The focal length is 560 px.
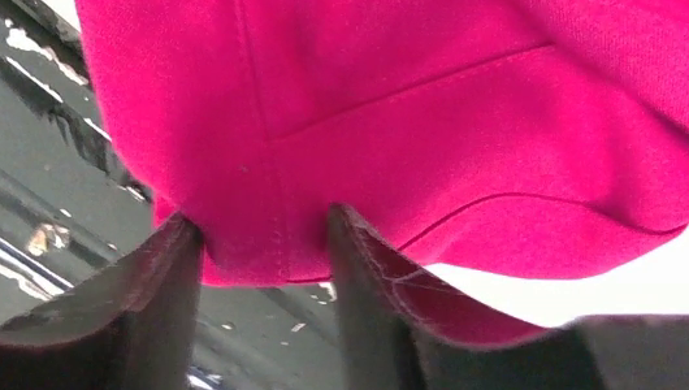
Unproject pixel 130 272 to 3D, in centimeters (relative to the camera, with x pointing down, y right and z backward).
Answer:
(1.3, -3.7, -9.3)

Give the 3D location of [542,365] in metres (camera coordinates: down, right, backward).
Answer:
(0.011, 0.012, -0.039)

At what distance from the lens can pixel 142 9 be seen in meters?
0.123

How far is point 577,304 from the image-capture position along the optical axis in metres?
0.239

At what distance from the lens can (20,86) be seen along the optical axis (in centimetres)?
15.2

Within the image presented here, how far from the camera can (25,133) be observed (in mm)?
158

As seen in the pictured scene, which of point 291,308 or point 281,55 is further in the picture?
point 291,308

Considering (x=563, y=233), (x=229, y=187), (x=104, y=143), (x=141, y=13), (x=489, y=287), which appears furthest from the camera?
(x=489, y=287)

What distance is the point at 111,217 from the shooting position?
175 millimetres

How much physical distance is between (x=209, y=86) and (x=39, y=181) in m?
0.073

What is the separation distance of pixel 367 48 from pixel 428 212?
0.169 ft

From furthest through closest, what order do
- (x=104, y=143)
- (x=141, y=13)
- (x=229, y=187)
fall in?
1. (x=104, y=143)
2. (x=229, y=187)
3. (x=141, y=13)

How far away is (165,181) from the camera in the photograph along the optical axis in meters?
0.140

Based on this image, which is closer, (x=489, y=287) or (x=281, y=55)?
(x=281, y=55)

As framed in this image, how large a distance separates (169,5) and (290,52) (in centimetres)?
3.2

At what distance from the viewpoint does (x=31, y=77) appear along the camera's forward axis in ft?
0.498

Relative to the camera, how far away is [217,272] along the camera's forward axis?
6.12 inches

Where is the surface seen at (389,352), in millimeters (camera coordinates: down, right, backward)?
(18, 5, -66)

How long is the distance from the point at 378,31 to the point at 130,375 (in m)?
0.110

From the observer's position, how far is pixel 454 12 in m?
0.151

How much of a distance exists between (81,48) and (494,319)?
134 millimetres

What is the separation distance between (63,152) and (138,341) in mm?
116

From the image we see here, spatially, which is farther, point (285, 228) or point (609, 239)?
point (609, 239)
